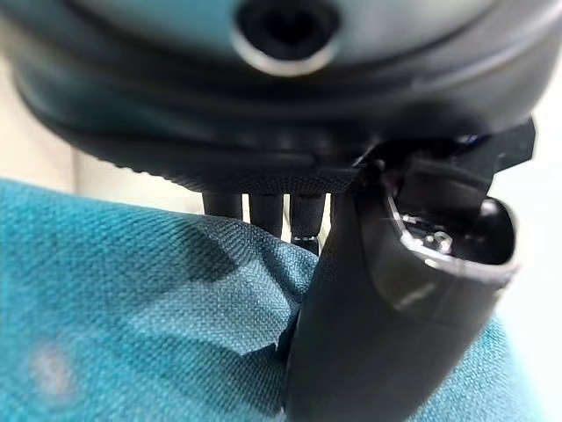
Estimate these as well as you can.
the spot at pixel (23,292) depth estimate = 8 cm
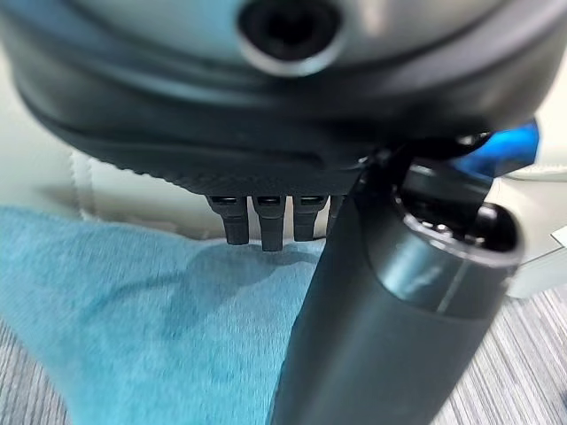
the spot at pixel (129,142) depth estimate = 7 cm
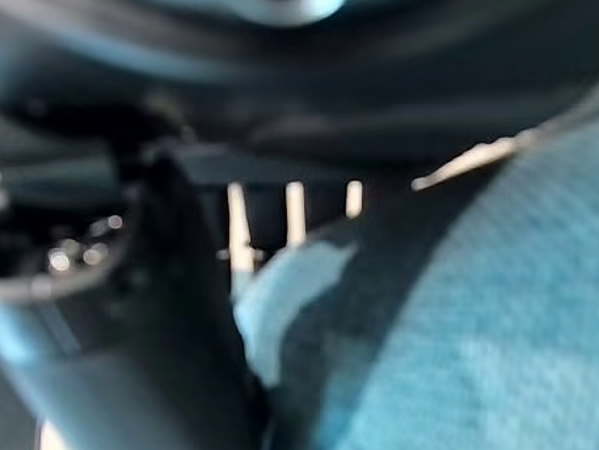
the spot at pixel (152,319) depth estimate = 6 cm
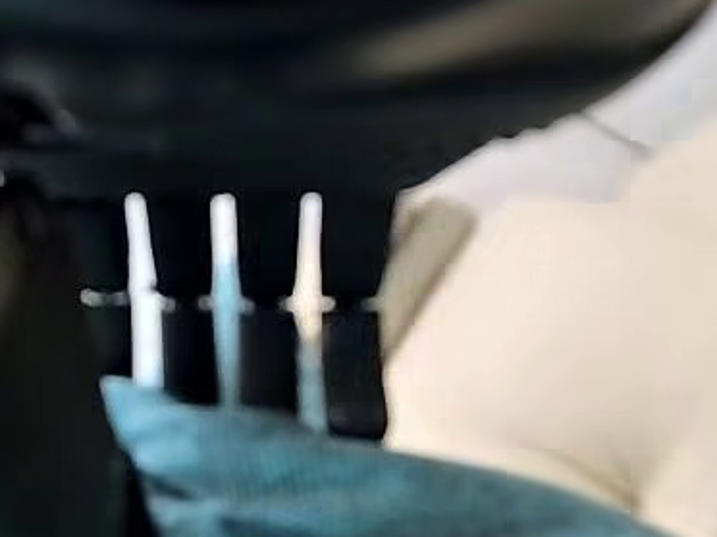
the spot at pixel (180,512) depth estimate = 10 cm
